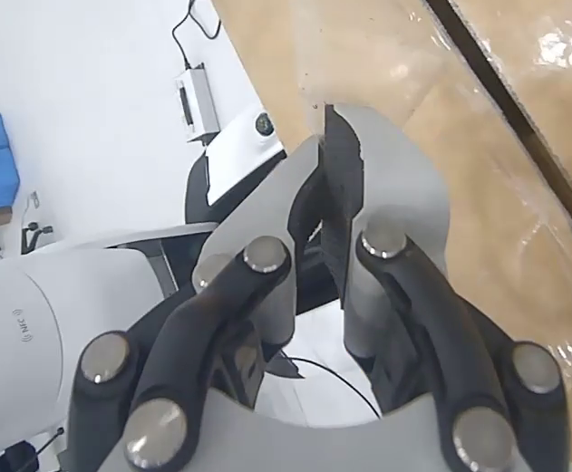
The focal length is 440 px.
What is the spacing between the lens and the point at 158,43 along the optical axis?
1.666 meters

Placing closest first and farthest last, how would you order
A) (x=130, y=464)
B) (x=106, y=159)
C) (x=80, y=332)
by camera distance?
(x=130, y=464) → (x=80, y=332) → (x=106, y=159)

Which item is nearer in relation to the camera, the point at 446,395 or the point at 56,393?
the point at 446,395

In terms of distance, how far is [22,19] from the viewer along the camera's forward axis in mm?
2508

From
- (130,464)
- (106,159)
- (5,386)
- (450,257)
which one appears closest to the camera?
(130,464)

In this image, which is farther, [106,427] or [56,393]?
[56,393]

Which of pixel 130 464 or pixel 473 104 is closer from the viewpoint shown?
pixel 130 464

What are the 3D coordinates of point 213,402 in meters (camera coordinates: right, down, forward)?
(-0.011, 0.024, 0.070)

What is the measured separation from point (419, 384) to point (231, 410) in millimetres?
30

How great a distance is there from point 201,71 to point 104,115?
2.657 feet

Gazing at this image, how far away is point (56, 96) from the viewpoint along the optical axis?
2.409 metres

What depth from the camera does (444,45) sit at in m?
0.146

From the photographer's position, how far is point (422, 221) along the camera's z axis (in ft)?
0.304

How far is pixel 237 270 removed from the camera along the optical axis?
3.37 inches

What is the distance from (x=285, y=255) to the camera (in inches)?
3.43

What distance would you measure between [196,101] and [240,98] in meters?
0.180

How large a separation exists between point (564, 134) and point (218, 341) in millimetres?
122

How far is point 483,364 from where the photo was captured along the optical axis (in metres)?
0.068

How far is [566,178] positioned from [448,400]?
0.110 metres

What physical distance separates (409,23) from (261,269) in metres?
0.122

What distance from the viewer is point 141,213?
6.781ft

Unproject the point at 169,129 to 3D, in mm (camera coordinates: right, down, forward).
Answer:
(-487, -424, 1751)

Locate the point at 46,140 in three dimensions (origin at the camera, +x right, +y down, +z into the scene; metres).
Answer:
(-1.442, -0.560, 2.626)
